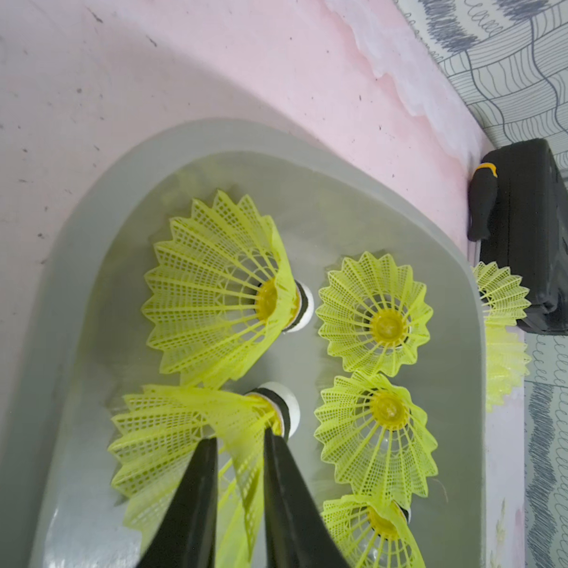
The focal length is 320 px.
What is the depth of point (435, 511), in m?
0.211
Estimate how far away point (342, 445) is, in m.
0.195
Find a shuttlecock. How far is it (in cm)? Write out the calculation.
Location: (376, 312)
Endpoints: (368, 373), (380, 258)
Apparent size = √((380 - 368)² + (373 - 258)²) = 116 px
True size ≈ 6.2 cm
Distance = focal length × true size / apparent size = 320 × 6.2 / 116 = 17.1 cm
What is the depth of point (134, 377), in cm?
12.6
